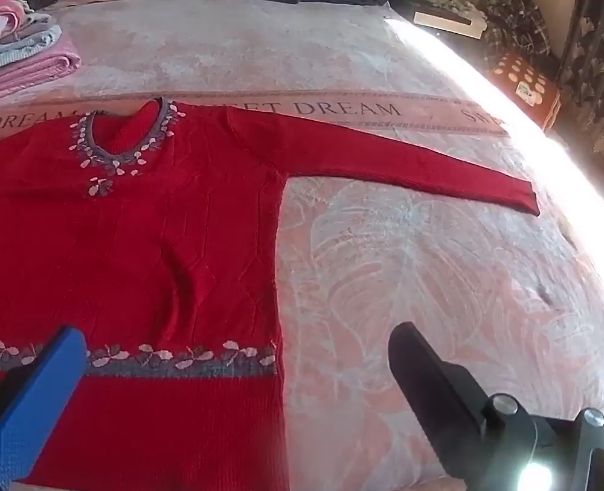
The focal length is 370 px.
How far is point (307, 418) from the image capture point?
28.6 centimetres

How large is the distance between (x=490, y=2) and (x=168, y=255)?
7.917 ft

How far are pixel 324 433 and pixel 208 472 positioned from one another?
0.322ft

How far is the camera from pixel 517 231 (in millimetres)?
486

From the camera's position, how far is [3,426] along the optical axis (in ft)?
0.178

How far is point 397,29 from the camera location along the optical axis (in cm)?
108.9

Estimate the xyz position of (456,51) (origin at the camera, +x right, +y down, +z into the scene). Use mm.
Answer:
(865, -1000, 1659)

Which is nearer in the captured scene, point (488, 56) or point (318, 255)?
point (318, 255)

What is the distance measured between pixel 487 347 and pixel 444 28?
177.5cm

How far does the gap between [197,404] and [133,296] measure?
12.8cm

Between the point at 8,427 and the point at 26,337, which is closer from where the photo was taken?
the point at 8,427

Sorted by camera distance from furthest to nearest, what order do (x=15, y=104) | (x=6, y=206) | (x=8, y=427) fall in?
(x=15, y=104), (x=6, y=206), (x=8, y=427)

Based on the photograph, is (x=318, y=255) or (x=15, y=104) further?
(x=15, y=104)

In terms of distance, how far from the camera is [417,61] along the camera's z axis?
887 millimetres

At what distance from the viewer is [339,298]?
373mm

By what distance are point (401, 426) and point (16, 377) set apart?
29.8 centimetres

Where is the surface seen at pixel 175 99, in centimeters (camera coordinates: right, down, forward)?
(-21.5, -25.5, 58.3)

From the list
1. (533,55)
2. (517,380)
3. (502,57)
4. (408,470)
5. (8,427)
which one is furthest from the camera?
(533,55)

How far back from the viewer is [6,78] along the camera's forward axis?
525 millimetres

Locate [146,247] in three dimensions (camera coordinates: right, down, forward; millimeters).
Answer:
(-165, 3, 371)

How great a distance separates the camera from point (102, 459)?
228 mm

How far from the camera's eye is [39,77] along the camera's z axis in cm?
58.3

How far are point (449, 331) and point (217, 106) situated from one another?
48.0cm
